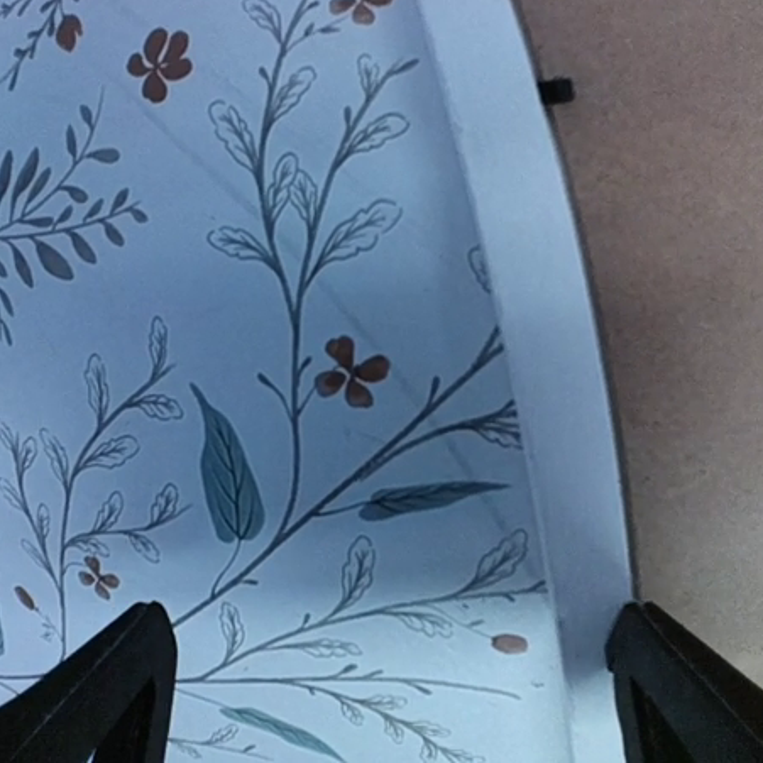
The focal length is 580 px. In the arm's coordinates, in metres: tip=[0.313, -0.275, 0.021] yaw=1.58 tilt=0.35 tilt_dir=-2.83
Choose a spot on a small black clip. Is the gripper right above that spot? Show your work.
Small black clip: at (555, 90)
Going straight down, the gripper lands at: (404, 583)
Offset right in the picture ≈ 0.028 m
Offset up in the picture ≈ 0.096 m
Picture right, in the arm's axes = (cos(yaw), sin(yaw)) = (cos(1.58), sin(1.58)) = (-0.009, 1.000)
Picture up, in the arm's axes = (-sin(yaw), cos(yaw)) = (-1.000, -0.009)
Move = offset right × picture right + offset up × picture up = 0.028 × (-0.009, 1.000) + 0.096 × (-1.000, -0.009) = (-0.096, 0.027) m
Target = tip + move = (0.313, -0.275) + (-0.096, 0.027) = (0.217, -0.248) m
Distance to move = √((-0.096)² + 0.027²) = 0.100 m
Lined up (within 0.02 m)? 0.100 ≥ 0.02, so no
